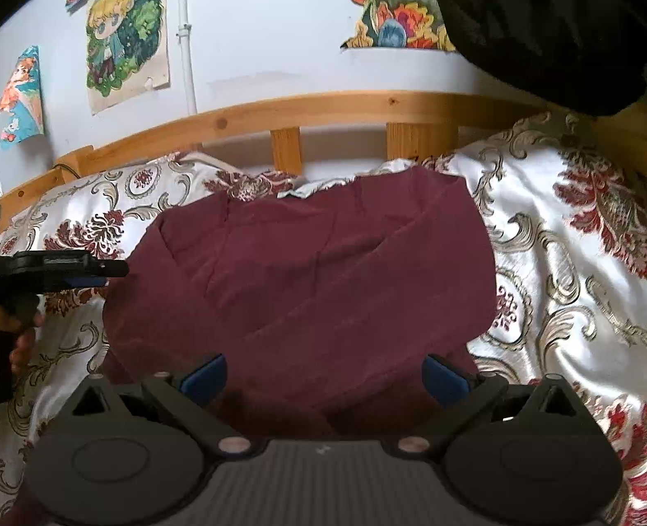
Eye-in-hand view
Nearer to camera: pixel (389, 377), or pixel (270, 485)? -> pixel (270, 485)
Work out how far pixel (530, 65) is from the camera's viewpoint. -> 7.3 inches
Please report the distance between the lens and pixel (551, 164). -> 10.4 inches
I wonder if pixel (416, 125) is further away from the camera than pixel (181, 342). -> yes
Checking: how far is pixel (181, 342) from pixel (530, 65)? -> 16.2 inches
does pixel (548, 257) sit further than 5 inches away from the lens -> yes
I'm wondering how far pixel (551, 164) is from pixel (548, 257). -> 5.1 inches
